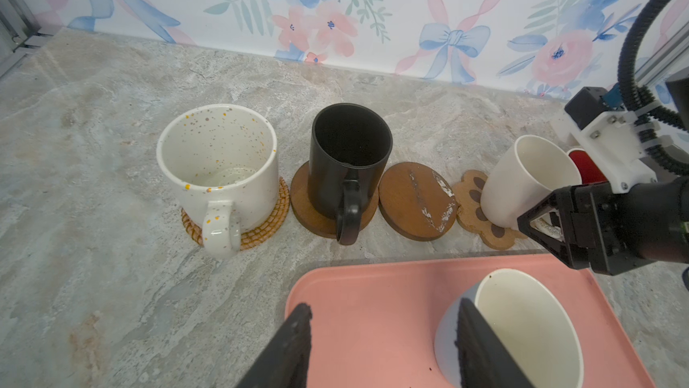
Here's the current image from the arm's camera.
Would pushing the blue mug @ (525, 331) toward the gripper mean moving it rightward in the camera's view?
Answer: no
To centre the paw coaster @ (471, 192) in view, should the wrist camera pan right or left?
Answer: right
